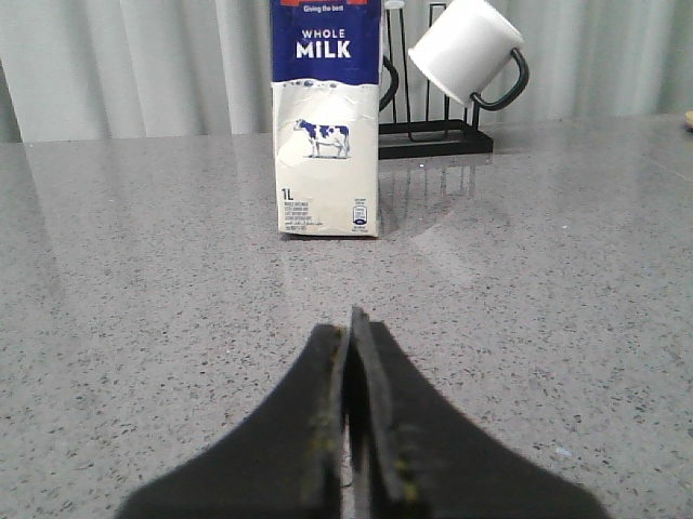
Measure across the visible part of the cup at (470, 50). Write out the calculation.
True span ≈ 11.4 cm
Endpoints: (436, 21), (519, 94)
Apparent span = √((519 − 436)² + (94 − 21)²) = 111 px
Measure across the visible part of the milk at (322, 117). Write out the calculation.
True span ≈ 7.1 cm
Endpoints: (273, 117), (377, 117)
Apparent span = 377 − 273 = 104 px
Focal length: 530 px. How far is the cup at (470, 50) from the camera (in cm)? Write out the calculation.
Depth = focal length × true span / apparent span = 530 × 11.4 / 111 = 54.4 cm
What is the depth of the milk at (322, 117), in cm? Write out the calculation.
Depth = focal length × true span / apparent span = 530 × 7.1 / 104 = 36.2 cm
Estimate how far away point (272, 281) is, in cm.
33.7
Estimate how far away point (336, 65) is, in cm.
34.4
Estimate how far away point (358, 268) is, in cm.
34.8
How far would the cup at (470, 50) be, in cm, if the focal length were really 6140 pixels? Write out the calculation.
Depth = focal length × true span / apparent span = 6140 × 11.4 / 111 = 630.6 cm
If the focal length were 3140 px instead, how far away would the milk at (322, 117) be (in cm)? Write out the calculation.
Depth = focal length × true span / apparent span = 3140 × 7.1 / 104 = 214.4 cm
